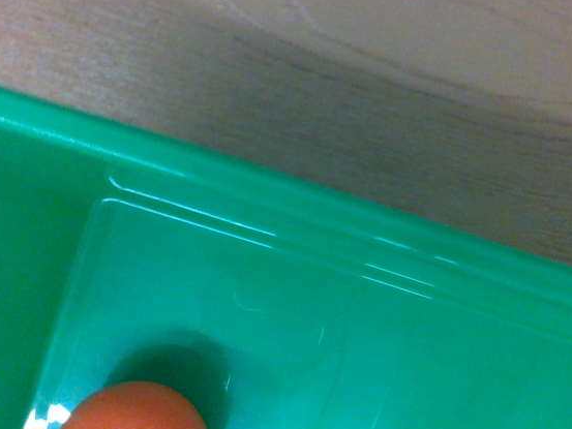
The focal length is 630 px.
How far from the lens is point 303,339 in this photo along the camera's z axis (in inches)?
13.04

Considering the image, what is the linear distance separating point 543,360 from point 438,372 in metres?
0.056

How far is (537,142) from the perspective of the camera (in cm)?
32.8

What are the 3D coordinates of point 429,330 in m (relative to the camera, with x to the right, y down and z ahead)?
(0.076, 0.061, 0.331)

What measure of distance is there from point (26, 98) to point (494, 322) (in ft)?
0.815

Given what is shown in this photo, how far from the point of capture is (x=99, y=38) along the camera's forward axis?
32.7 centimetres

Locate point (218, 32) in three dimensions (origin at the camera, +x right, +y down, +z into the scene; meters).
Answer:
(-0.034, -0.093, 0.327)

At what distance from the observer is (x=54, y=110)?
20.0cm

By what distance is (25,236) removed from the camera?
278mm

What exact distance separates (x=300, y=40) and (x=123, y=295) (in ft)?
0.524

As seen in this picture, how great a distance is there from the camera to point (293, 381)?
33.2 centimetres

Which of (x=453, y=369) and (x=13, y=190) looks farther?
(x=453, y=369)

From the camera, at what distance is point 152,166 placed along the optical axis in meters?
0.202

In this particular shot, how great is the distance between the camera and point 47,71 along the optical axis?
328mm

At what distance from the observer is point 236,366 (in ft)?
1.089

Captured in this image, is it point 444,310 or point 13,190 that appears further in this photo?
point 444,310

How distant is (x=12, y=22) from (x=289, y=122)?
0.147m

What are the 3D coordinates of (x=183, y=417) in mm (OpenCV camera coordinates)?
(-47, 92, 289)

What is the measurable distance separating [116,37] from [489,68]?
0.627 ft

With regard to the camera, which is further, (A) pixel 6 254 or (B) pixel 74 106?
(B) pixel 74 106

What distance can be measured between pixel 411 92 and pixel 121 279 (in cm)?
17.8
